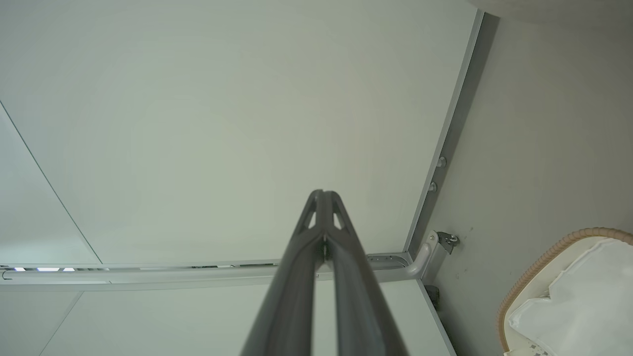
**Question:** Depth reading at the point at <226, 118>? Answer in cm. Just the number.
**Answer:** 62.3

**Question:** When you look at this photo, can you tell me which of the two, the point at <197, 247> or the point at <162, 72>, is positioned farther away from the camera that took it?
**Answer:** point at <197, 247>

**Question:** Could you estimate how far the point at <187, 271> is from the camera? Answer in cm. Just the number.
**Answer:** 82.7

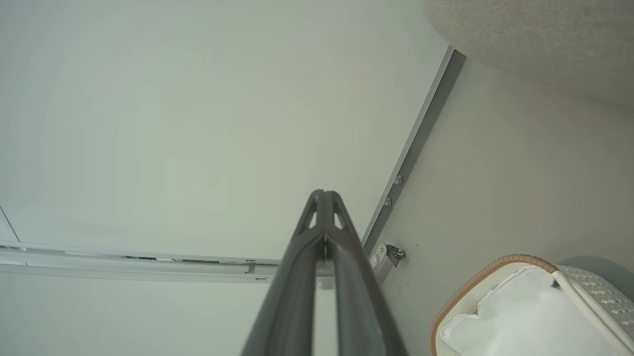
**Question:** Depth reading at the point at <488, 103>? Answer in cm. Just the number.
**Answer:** 56.0

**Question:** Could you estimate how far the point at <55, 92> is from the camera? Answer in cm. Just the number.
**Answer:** 51.1

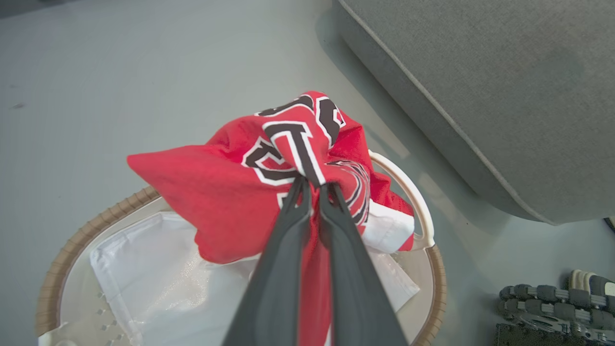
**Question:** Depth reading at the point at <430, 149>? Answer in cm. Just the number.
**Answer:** 48.2

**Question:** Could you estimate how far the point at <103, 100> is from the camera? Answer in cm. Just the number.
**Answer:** 34.2

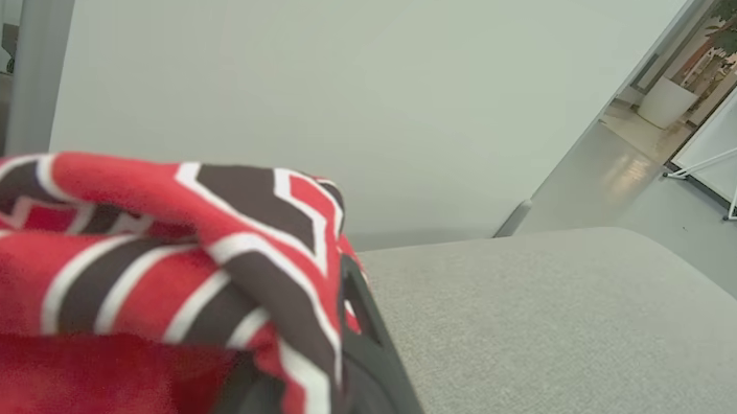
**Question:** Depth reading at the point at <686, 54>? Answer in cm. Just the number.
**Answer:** 409.2

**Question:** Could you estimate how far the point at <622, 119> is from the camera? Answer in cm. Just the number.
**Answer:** 415.2

